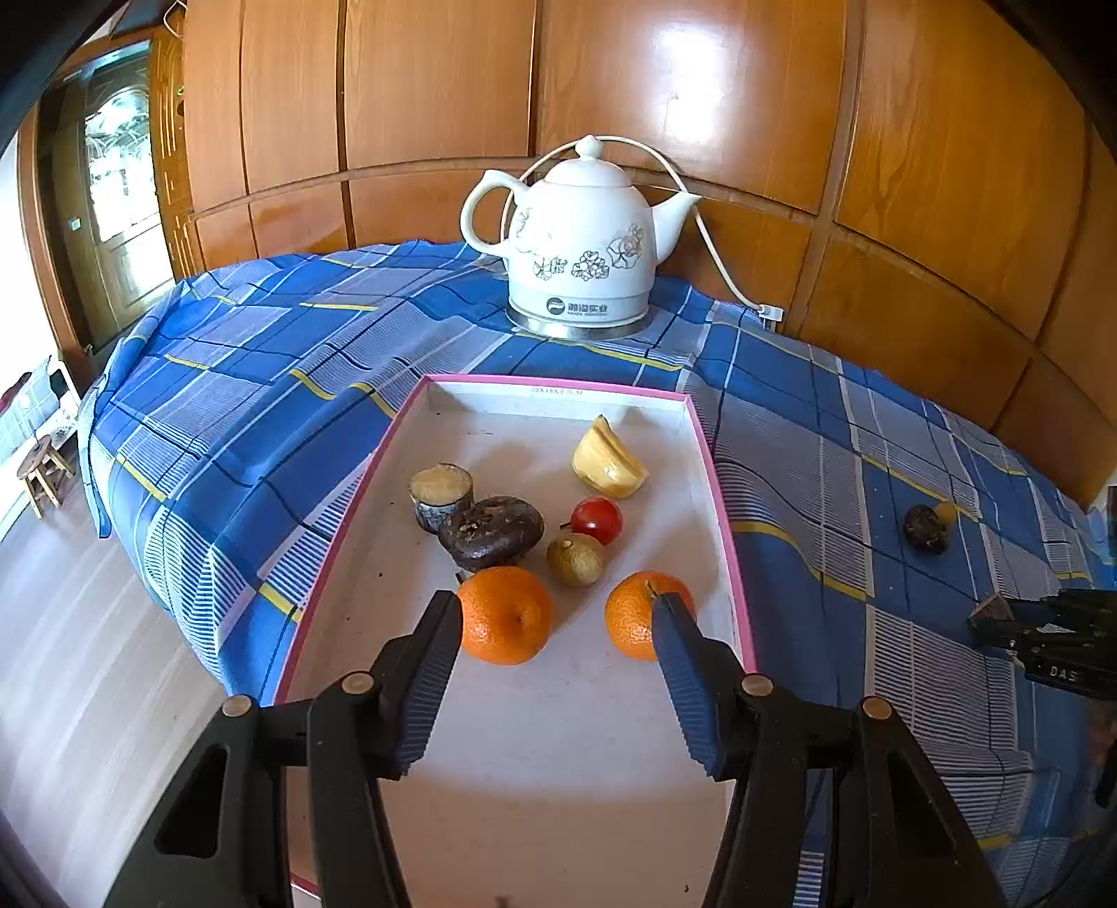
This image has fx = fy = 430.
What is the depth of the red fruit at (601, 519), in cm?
21.9
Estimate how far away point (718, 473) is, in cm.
25.8
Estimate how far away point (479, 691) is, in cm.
16.9
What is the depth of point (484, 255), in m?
0.576
